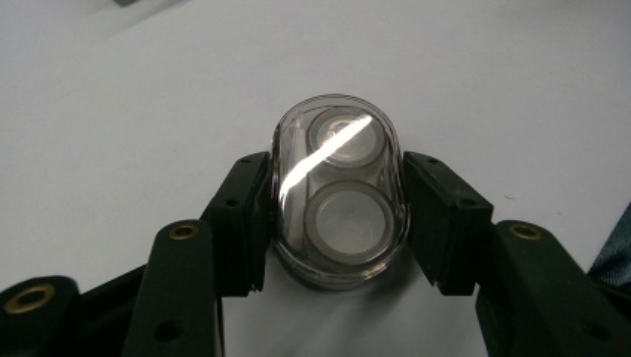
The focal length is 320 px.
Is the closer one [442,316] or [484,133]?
[442,316]

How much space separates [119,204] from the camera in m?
0.116

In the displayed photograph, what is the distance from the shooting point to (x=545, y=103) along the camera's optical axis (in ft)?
0.435

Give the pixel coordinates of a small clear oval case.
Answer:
[340, 191]

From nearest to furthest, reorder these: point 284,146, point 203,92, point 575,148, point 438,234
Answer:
point 438,234 < point 284,146 < point 575,148 < point 203,92

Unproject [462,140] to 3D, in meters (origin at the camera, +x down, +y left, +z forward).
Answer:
(-0.015, -0.056, 0.124)

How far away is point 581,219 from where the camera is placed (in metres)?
0.106

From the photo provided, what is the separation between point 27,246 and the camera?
0.109 meters

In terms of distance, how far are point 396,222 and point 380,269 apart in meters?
0.014

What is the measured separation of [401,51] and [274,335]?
0.436ft

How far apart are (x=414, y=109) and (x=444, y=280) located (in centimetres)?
8.0

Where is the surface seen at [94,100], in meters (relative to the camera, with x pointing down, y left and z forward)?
(-0.035, 0.100, 0.145)

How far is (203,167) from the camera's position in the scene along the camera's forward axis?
4.84 inches

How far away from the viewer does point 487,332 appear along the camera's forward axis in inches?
2.75

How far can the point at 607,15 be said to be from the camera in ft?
0.526

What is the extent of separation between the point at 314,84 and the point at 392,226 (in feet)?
0.270

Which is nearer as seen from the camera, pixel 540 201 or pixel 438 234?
pixel 438 234

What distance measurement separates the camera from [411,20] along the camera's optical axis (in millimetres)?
166
